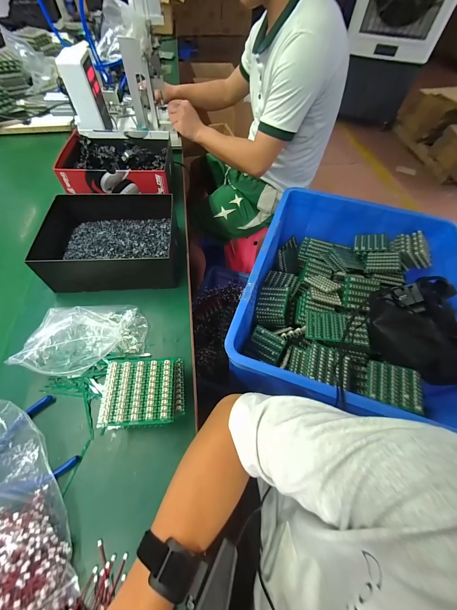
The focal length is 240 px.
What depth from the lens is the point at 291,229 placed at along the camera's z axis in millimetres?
851

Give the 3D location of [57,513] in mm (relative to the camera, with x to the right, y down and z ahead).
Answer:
(-201, 245, 279)

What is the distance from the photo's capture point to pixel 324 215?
2.617ft

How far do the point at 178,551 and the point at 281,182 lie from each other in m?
0.959

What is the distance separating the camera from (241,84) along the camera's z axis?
36.11 inches

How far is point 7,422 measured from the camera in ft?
0.966

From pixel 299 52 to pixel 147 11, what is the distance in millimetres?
390

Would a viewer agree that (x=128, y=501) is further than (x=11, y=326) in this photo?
No

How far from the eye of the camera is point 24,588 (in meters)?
0.237

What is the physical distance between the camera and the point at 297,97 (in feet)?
1.994

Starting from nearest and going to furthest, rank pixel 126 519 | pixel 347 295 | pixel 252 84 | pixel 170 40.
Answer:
pixel 126 519
pixel 347 295
pixel 252 84
pixel 170 40

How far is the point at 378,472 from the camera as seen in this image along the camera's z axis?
6.75 inches

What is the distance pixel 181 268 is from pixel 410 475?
0.441 m

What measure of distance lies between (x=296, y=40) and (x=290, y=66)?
1.81 inches

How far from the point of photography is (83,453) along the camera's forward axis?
12.74 inches

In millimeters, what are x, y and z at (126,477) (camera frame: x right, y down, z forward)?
(-136, 228, 315)

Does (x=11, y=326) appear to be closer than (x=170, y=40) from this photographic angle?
Yes

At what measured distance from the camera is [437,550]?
0.443ft

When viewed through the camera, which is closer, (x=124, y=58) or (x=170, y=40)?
(x=124, y=58)

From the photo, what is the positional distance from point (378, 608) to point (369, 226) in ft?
2.726

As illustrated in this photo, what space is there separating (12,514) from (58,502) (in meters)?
0.044

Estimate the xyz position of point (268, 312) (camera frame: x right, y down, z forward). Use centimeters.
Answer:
(11.0, 2.1, 64.8)

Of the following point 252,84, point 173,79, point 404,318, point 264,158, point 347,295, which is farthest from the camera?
point 173,79
